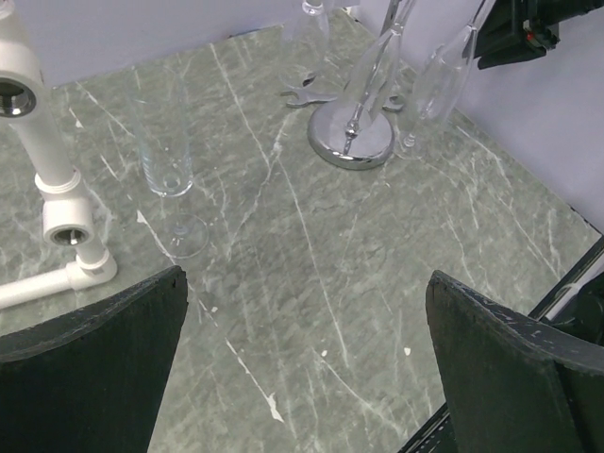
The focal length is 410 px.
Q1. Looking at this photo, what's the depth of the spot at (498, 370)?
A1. 8.6cm

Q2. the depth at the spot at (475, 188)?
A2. 67.3cm

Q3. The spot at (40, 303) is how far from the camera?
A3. 47.3cm

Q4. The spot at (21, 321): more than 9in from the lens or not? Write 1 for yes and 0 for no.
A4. 1

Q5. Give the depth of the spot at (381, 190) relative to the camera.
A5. 63.8cm

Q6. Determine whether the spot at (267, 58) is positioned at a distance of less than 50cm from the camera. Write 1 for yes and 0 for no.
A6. 0

